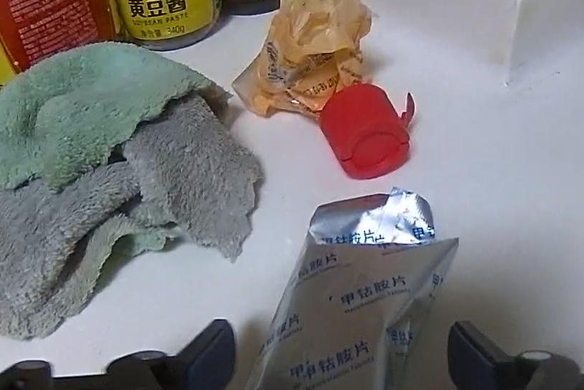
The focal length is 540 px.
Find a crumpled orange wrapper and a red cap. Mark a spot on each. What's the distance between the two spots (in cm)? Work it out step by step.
Crumpled orange wrapper: at (313, 54), depth ≈ 22.2 cm
Red cap: at (367, 133), depth ≈ 22.8 cm
Gap across the image ≈ 4.0 cm
Depth gap = 22.8 − 22.2 = 0.6 cm
Distance = √(gap across the image² + depth gap²) = √(4.0² + 0.6²) = 4.0 cm
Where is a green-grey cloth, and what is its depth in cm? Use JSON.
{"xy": [104, 176], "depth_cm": 19.8}
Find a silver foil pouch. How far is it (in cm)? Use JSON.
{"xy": [335, 292], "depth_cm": 17.5}
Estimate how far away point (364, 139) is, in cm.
22.8
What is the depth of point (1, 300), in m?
0.181
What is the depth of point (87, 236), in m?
0.199
